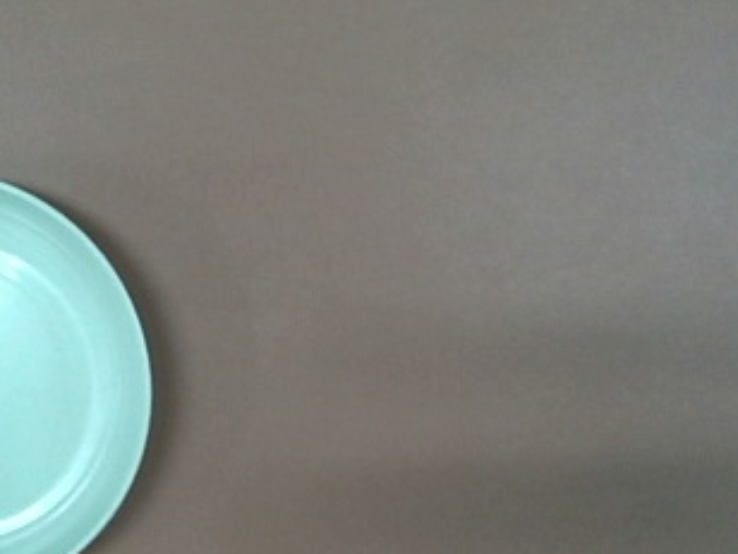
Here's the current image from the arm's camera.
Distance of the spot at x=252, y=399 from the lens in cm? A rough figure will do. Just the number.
45
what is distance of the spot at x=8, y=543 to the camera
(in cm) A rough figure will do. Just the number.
41
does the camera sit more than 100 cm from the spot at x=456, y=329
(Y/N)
N.
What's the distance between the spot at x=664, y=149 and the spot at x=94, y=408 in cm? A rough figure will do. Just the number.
30
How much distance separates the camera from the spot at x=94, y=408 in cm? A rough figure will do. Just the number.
42
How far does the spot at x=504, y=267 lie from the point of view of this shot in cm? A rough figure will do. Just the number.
47
